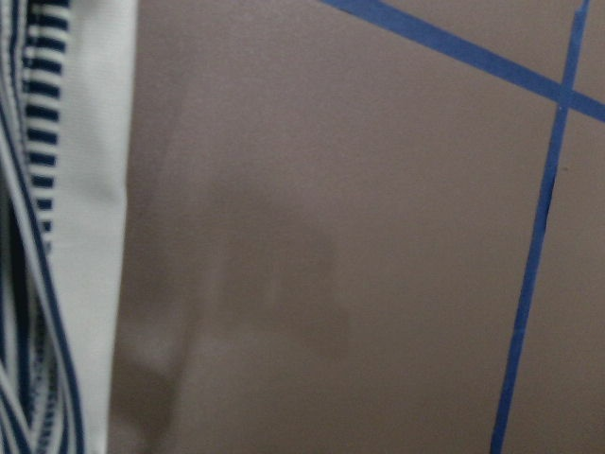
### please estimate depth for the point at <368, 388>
20.1 cm.

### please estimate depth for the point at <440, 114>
20.3 cm.

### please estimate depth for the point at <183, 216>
15.6 cm.

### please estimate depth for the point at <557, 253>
25.1 cm.

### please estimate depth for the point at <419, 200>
20.3 cm.

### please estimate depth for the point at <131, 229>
14.8 cm.

